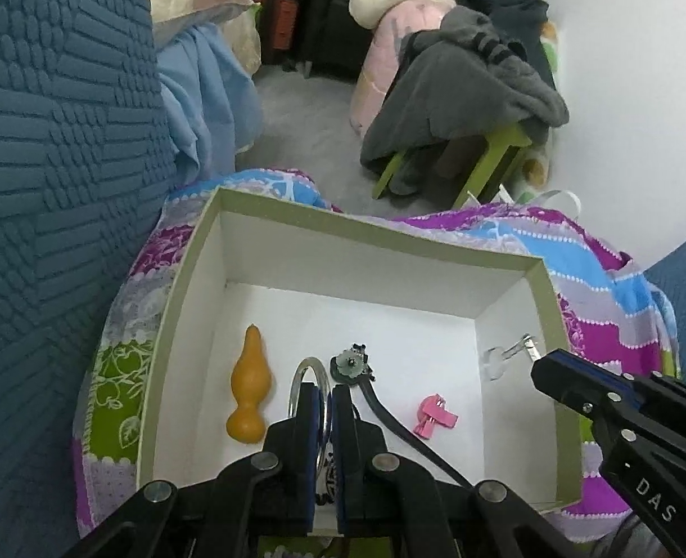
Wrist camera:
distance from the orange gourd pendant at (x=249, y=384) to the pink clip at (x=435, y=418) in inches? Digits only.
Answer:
5.8
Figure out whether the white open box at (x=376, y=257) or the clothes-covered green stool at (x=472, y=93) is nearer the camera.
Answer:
white open box
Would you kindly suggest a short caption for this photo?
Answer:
Gripper above a box of small trinkets
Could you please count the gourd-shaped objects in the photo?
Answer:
There is one gourd-shaped object.
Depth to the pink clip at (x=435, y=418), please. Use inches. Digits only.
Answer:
10.0
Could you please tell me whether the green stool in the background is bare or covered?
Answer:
It is covered with grey clothing.
